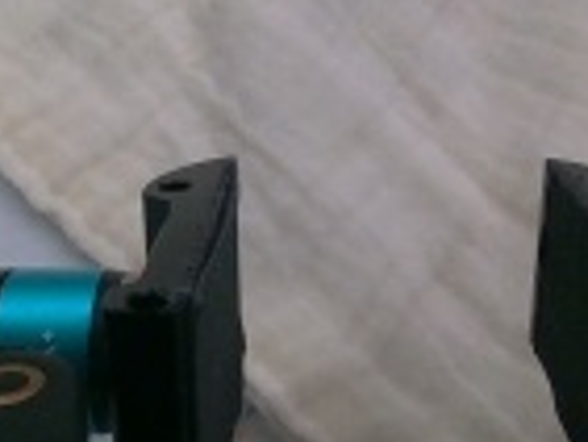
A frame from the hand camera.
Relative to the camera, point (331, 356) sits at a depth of 5.1 inches.
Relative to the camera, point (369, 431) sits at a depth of 4.9 inches.
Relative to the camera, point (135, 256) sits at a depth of 5.3 inches.
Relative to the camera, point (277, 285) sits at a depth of 5.3 inches.
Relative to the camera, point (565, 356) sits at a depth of 3.8 inches.
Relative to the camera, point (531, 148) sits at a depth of 5.9 inches.
